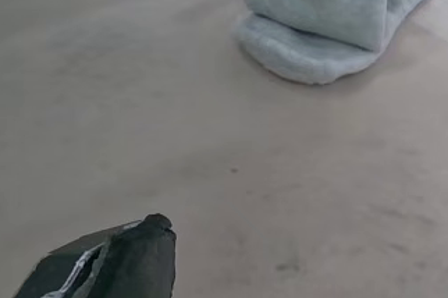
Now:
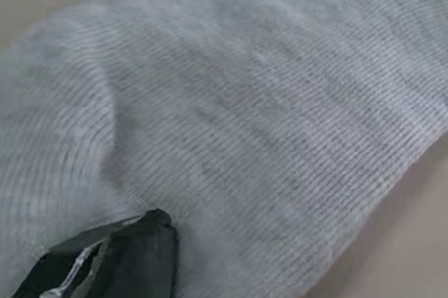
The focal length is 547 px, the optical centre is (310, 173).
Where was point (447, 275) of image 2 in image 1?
[414, 62]
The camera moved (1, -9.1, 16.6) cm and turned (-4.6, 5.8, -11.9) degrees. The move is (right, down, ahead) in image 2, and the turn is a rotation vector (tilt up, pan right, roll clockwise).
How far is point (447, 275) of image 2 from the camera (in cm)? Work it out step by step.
Same point in image 1: (414, 62)
Lens distortion: small
With the camera's turn undone = (414, 62) rotated by (4.6, -5.8, 11.9) degrees = (384, 36)
Disparity in y = 36 - 275 = -239 px
Pixels from centre = 36 - 173 = -137 px
Depth = (focal length * move down - pixels from centre * move ahead) / disparity = (547 * (-9.1) - (-137) * 16.6) / (-239) = (-4977.7 - (-2274.2)) / (-239) = -2703.5 / (-239) = 11.3 cm
